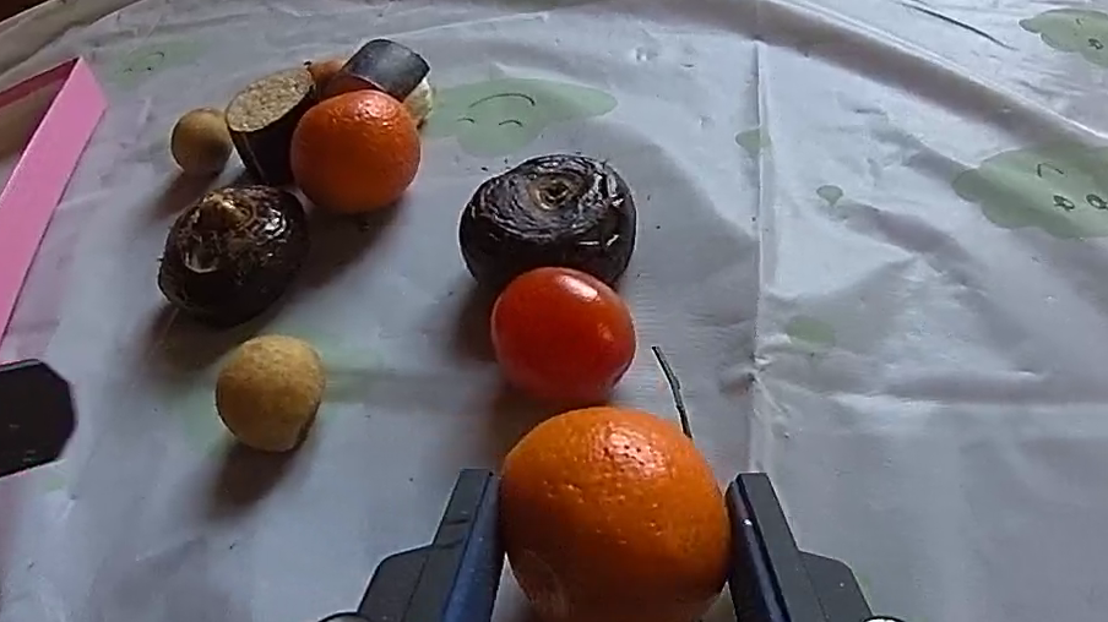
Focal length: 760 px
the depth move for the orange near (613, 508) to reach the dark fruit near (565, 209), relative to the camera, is farther
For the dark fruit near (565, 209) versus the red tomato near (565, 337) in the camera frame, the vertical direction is up.
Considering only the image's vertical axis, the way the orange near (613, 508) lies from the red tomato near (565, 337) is down.
